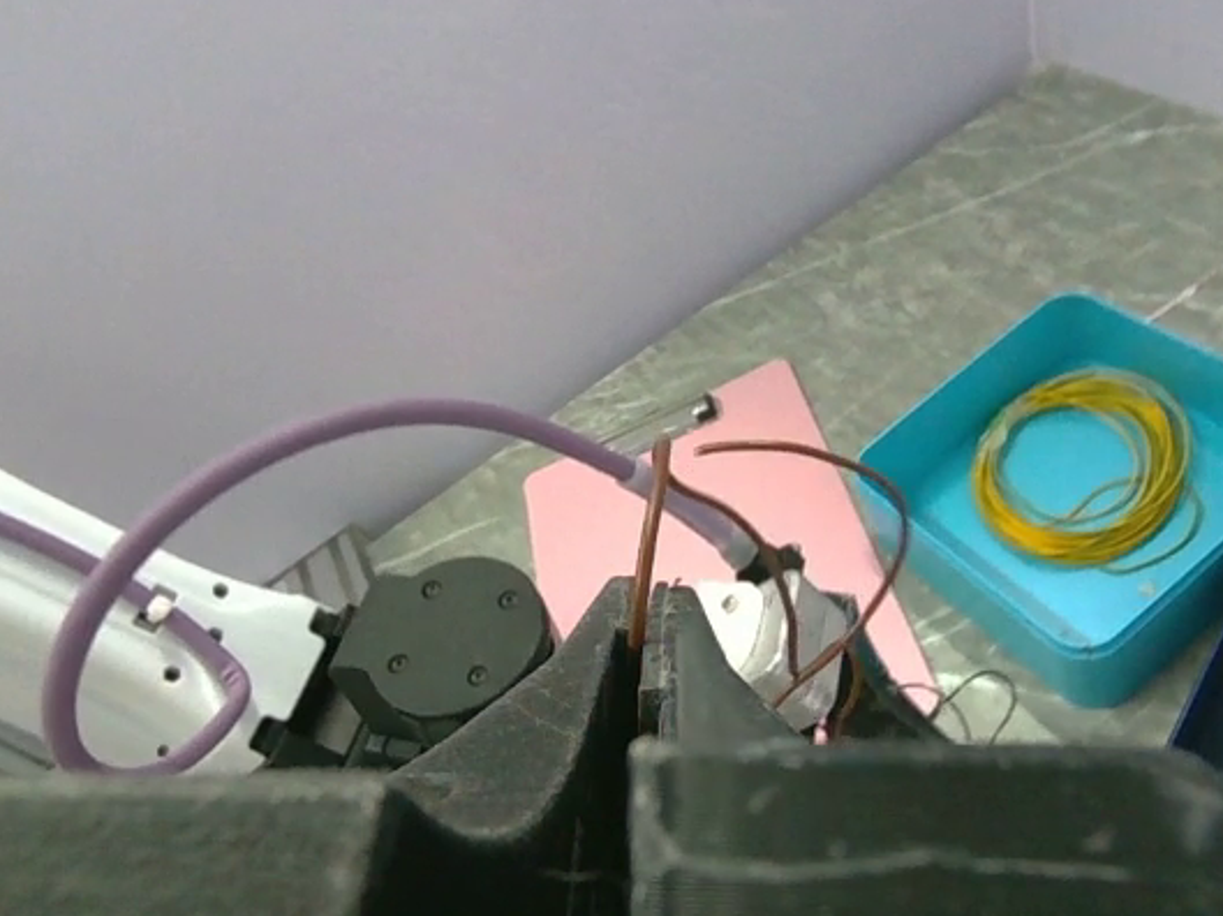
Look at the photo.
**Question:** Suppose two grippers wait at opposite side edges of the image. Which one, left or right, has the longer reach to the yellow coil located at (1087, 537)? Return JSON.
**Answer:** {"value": "left"}

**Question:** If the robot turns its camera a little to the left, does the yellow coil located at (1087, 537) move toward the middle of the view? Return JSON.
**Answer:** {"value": "no"}

